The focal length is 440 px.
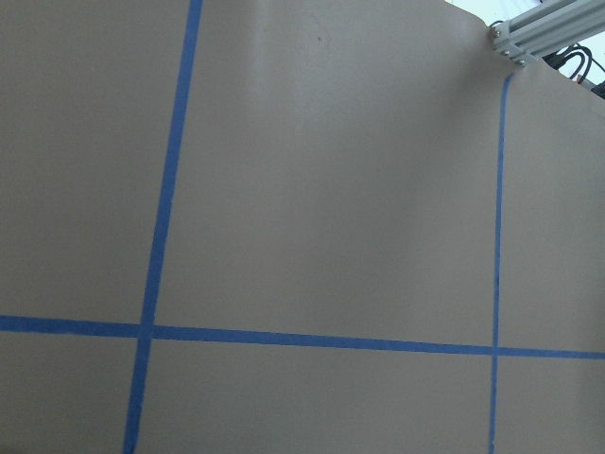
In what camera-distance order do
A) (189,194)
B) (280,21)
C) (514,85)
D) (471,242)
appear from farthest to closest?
1. (514,85)
2. (471,242)
3. (280,21)
4. (189,194)

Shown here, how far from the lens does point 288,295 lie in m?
0.387

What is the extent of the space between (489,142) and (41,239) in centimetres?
48.8

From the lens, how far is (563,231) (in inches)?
24.03

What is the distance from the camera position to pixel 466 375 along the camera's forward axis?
491mm

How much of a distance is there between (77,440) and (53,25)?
0.289 m

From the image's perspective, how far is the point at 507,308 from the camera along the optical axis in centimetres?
53.6

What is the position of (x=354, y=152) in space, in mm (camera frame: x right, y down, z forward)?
(51, -76, 435)

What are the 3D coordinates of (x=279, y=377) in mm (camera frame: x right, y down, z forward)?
(-20, 127, 377)

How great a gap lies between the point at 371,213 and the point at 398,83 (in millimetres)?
147

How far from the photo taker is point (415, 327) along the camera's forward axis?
1.505 ft

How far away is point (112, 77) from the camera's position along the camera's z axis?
0.326 m

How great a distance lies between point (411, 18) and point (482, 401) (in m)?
0.439

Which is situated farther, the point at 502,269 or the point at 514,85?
the point at 514,85

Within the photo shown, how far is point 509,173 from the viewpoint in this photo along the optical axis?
55.7cm

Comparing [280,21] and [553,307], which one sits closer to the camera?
[280,21]

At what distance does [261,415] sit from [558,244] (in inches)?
18.47

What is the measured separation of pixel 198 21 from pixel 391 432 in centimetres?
41.6

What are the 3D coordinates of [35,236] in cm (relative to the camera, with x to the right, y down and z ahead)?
(-18.0, 0.5, 29.5)

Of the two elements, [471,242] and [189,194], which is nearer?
[189,194]

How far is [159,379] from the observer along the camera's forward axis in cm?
32.8

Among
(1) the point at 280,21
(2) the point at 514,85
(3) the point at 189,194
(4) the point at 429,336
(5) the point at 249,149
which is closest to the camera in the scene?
(3) the point at 189,194

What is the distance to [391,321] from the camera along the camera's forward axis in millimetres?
443
